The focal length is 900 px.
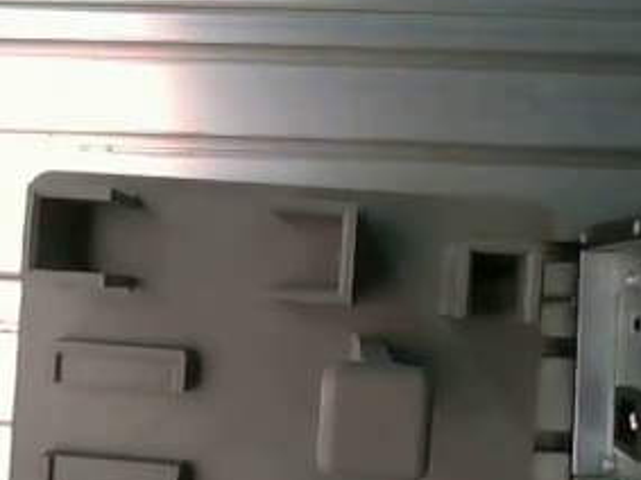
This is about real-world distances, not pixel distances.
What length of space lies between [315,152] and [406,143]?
0.126 ft

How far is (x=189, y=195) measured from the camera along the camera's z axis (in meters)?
0.38

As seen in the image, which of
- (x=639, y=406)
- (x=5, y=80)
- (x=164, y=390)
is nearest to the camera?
(x=639, y=406)

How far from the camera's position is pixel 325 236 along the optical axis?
0.37m

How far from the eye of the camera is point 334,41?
1.262ft

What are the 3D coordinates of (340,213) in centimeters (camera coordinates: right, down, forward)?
(0.8, -0.9, 33.7)

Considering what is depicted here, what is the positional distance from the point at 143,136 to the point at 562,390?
0.21 meters

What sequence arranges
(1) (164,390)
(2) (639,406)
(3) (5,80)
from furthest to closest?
1. (3) (5,80)
2. (1) (164,390)
3. (2) (639,406)

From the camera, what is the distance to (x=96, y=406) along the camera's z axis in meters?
0.37

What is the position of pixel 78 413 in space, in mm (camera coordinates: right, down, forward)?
(-102, 73, 374)

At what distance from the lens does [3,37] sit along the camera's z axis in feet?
1.29

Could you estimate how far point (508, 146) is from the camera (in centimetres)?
37.9

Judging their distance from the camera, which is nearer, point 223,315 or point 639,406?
point 639,406

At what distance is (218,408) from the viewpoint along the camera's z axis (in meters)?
0.37

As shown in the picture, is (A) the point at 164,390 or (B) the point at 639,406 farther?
(A) the point at 164,390

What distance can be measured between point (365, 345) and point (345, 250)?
49mm

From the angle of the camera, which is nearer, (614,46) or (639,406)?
(639,406)

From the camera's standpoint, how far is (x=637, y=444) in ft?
1.04

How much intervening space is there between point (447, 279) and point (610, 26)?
0.13 metres

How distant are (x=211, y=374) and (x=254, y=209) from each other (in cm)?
7.1

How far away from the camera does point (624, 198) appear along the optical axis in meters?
0.37

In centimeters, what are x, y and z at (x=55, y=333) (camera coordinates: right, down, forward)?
(-11.2, 4.0, 37.7)

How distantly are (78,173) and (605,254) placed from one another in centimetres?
22.3
